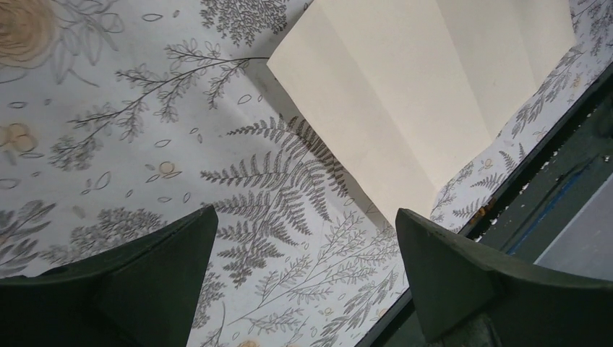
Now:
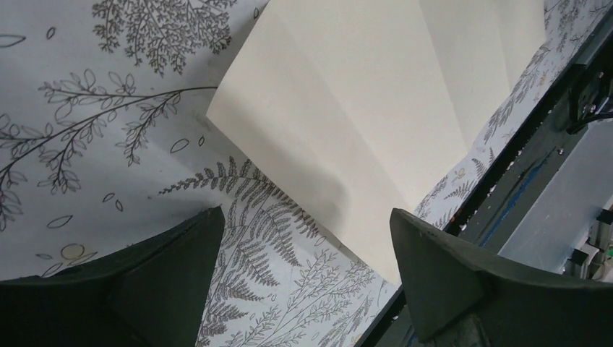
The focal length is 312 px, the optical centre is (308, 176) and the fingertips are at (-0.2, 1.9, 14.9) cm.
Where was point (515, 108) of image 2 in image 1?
[545, 106]
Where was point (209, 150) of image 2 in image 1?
[265, 105]
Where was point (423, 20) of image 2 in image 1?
[442, 19]
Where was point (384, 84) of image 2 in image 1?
[407, 69]
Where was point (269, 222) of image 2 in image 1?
[307, 174]
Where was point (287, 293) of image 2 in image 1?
[318, 245]
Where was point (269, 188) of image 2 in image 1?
[308, 144]
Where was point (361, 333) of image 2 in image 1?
[385, 308]
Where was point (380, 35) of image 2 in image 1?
[403, 29]
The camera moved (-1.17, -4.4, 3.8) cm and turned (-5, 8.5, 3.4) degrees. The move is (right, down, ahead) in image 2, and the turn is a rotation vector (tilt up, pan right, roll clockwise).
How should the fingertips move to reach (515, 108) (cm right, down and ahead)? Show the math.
Match in image 1: (545, 106)
Lens distortion: small
Without the rotation = (545, 106) rotated by (5, -8.5, -3.4) degrees = (479, 73)
Shift in x = 479 - 515 = -36 px
Pixels from centre = 479 - 308 = 171 px
Depth = (focal length * move right - pixels from centre * move ahead) / shift = (312 * (-1.17) - 171 * 3.8) / (-36) = (-365.04 - 649.8) / (-36) = -1014.84 / (-36) = 28.2 cm
Right of the camera ~ 18.9 cm
Down from the camera ~ -6.3 cm
From the fingertips = (right, down, depth) - fingertips = (18.9, -6.3, 28.2) - (-0.2, 1.9, 14.9) = (19.1, -8.2, 13.3) cm
Is that point where the fingertips would close? no
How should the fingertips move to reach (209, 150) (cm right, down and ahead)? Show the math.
Match in image 1: (265, 105)
Lens distortion: small
Without the rotation = (265, 105) rotated by (5, -8.5, -3.4) degrees = (210, 77)
Shift in y = 77 - 150 = -73 px
Pixels from centre = 77 - 176 = -99 px
Depth = (focal length * move down - pixels from centre * move ahead) / shift = (312 * (-4.4) - (-99) * 3.8) / (-73) = (-1372.8 - (-376.2)) / (-73) = -996.6 / (-73) = 13.7 cm
Right of the camera = (x - centre x) * depth / focal length = (209 - 308) * 13.7 / 312 = -4.3 cm
Down from the camera = (y - centre y) * depth / focal length = (150 - 176) * 13.7 / 312 = -1.1 cm
From the fingertips = (right, down, depth) - fingertips = (-4.3, -1.1, 13.7) - (-0.2, 1.9, 14.9) = (-4.1, -3.0, -1.2) cm
Is that point where the fingertips would close? no
